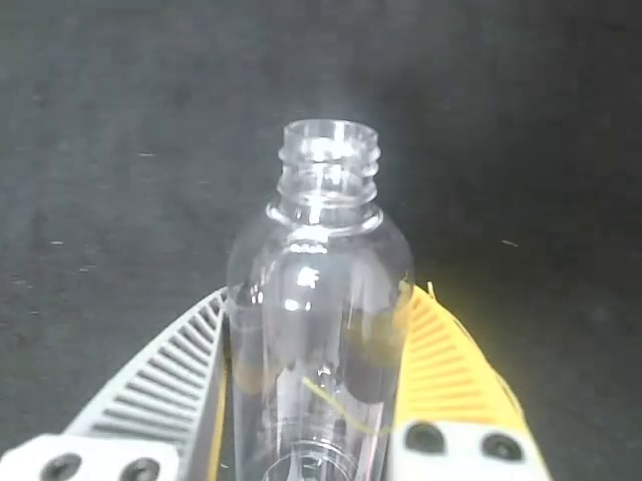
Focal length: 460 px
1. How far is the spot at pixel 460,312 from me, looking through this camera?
I'd estimate 142mm.
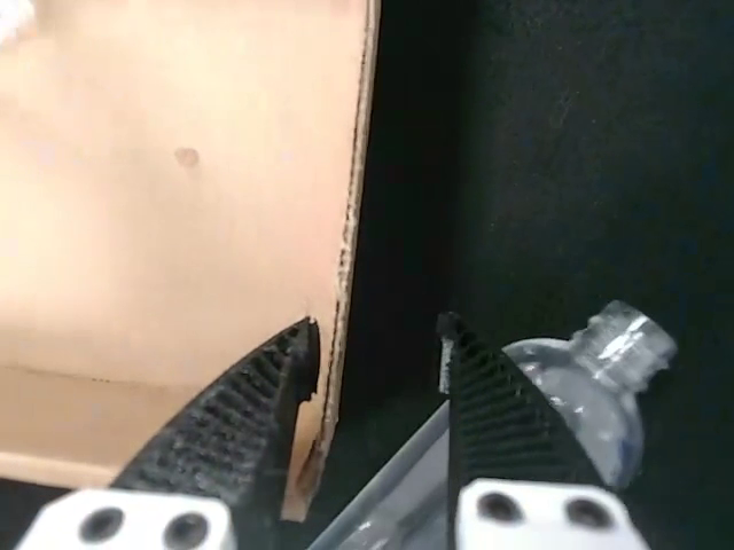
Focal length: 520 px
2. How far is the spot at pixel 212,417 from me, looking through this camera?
I'd estimate 95mm.
